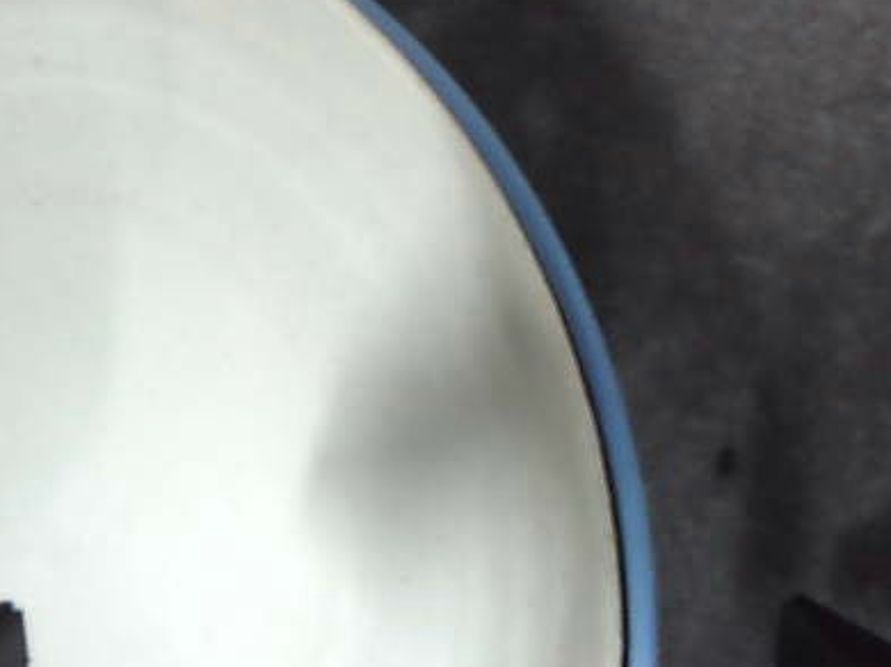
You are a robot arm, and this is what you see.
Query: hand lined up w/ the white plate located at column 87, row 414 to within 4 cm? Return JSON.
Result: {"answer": false}
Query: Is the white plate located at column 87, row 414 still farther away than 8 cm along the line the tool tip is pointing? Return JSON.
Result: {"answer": false}
